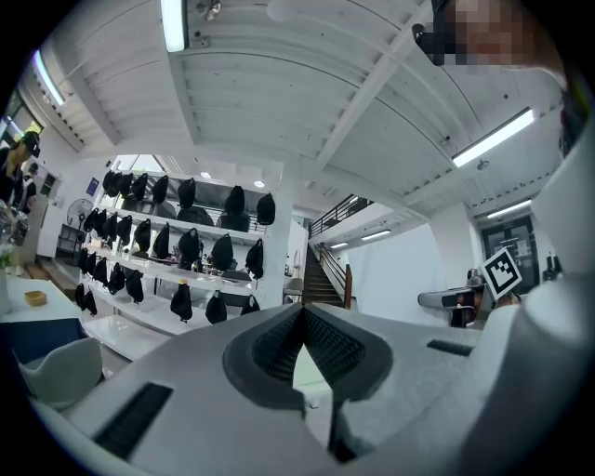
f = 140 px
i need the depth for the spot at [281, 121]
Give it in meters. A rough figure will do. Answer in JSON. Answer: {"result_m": 1.4}
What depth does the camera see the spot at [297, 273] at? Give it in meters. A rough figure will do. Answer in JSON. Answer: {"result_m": 3.5}
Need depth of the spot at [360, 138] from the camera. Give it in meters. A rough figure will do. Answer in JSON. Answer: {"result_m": 1.5}
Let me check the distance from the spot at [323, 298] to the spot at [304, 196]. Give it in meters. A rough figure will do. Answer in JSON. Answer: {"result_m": 4.3}
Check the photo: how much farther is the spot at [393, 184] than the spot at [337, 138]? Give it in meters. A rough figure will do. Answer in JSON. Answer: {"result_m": 0.8}
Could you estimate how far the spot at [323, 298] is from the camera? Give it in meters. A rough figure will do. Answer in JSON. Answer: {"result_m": 3.7}
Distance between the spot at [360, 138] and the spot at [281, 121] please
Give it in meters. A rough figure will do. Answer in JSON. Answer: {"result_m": 1.0}
